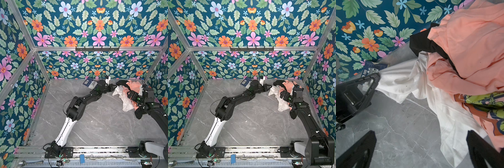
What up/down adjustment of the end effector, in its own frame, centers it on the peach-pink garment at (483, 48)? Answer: It's 60 mm up.
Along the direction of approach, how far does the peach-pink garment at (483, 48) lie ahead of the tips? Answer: The peach-pink garment at (483, 48) is 118 mm ahead.
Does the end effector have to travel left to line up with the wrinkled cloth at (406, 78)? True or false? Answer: true
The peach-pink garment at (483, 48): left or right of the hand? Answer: That's right.
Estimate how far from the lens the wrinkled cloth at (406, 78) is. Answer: Approximately 262 mm.
